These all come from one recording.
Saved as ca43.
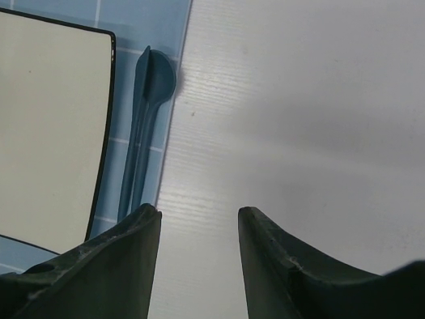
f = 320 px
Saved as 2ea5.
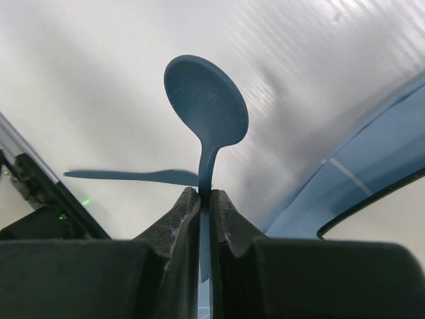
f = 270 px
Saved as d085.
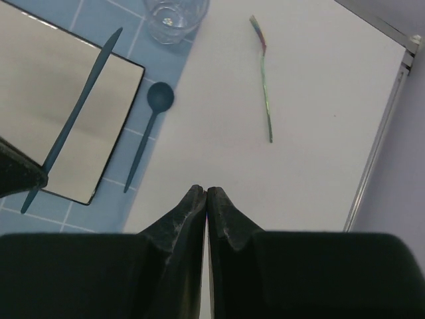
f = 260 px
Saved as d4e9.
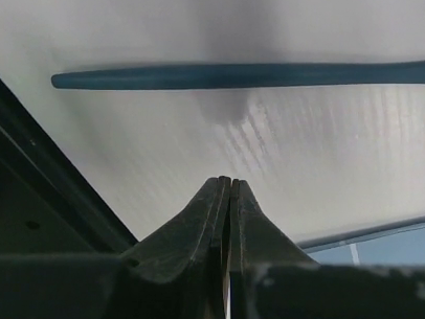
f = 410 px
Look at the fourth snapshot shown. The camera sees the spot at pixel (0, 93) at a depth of 0.153 m.
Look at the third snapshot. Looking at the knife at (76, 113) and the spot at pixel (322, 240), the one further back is the knife at (76, 113).
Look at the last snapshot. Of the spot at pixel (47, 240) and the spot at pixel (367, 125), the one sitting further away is the spot at pixel (47, 240).
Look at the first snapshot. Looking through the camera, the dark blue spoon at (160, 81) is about 0.277 m away.
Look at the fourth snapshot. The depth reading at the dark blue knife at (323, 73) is 0.137 m.
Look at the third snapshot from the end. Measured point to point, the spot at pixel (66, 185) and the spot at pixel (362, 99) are 0.325 m apart.
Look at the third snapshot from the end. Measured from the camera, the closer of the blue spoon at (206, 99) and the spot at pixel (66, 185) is the blue spoon at (206, 99).
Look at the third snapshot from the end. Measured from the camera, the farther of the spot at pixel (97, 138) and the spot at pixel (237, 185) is the spot at pixel (97, 138).
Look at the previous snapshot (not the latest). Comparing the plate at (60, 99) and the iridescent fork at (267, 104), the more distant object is the iridescent fork.
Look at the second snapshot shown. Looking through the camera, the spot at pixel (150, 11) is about 0.189 m away.
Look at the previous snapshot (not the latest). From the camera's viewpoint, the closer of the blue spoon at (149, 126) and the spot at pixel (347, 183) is the blue spoon at (149, 126).
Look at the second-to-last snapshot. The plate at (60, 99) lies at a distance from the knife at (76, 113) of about 0.027 m.
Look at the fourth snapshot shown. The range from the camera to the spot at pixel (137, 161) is 0.172 m.
